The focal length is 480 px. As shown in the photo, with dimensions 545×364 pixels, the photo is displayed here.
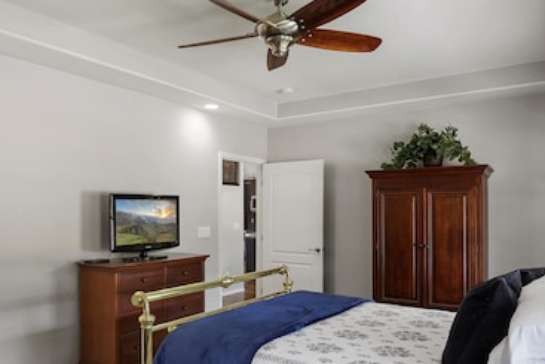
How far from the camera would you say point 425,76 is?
4776 millimetres

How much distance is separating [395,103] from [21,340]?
405 cm

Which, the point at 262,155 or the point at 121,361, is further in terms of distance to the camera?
the point at 262,155

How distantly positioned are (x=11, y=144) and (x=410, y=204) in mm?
3498

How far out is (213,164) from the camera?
5317mm

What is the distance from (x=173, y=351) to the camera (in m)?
2.20

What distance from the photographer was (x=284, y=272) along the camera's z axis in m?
3.49

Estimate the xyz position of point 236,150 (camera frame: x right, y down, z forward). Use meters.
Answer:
(-0.43, -0.36, 5.70)

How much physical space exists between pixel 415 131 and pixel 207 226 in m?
2.46

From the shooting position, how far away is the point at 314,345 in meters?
2.18

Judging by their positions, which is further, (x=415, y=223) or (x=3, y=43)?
(x=415, y=223)

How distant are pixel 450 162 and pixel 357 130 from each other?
115cm

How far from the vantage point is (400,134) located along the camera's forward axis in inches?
212

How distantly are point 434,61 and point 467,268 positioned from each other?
1860 mm

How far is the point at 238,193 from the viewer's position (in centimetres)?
687

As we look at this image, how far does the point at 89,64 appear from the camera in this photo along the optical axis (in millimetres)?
3651

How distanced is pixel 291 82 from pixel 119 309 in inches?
110

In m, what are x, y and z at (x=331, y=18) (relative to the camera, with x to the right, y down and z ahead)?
(0.31, -0.85, 2.62)

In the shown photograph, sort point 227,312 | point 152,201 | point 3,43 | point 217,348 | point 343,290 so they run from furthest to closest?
point 343,290, point 152,201, point 3,43, point 227,312, point 217,348

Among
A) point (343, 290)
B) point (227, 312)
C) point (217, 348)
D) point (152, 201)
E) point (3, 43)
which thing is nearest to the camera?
point (217, 348)

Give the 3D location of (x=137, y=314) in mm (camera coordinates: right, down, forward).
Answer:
(-1067, 1044, 3628)

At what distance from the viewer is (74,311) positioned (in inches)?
147

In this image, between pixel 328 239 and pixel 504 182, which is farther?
pixel 328 239
